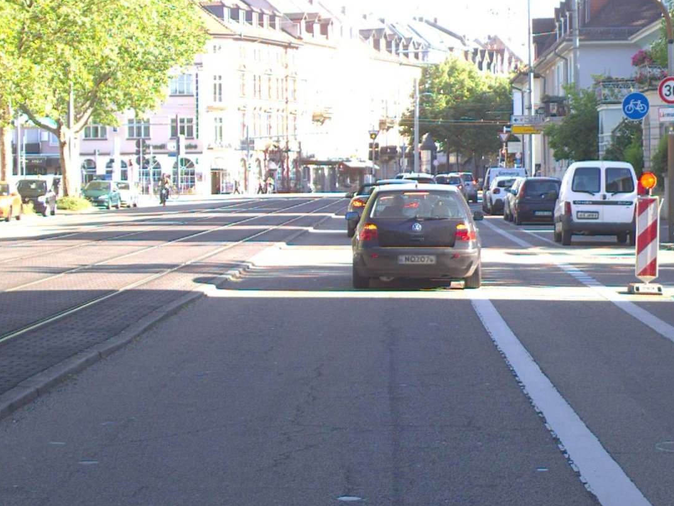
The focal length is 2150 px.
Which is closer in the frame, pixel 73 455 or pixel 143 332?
pixel 73 455

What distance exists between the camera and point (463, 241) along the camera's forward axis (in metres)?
27.6

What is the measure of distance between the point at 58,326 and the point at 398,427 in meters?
7.58

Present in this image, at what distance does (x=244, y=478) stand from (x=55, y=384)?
421 centimetres

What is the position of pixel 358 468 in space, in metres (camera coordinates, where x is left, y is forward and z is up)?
(-0.11, 11.25, -1.11)

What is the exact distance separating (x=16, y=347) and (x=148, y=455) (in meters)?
6.24

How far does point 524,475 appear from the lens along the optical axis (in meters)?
11.0

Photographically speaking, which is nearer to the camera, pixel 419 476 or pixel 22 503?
pixel 22 503

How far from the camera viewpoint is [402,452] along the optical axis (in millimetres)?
11868

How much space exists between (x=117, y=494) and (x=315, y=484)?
3.28ft

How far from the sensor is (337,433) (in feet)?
42.0

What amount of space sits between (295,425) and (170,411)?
112 cm

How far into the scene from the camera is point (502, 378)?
1633cm

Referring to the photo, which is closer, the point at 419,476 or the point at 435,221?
the point at 419,476

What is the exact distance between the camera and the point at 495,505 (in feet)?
33.0

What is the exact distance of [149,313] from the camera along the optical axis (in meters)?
22.1

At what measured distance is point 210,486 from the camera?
10630 mm

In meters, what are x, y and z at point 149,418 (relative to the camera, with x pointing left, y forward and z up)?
(1.17, 13.59, -1.03)

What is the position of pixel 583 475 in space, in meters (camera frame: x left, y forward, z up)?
(-1.27, 11.03, -1.13)

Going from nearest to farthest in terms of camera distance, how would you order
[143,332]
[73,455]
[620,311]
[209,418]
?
1. [73,455]
2. [209,418]
3. [143,332]
4. [620,311]

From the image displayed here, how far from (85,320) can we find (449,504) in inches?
442

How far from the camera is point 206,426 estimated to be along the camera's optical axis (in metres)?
13.1

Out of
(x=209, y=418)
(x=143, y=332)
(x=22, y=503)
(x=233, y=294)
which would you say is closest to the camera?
(x=22, y=503)
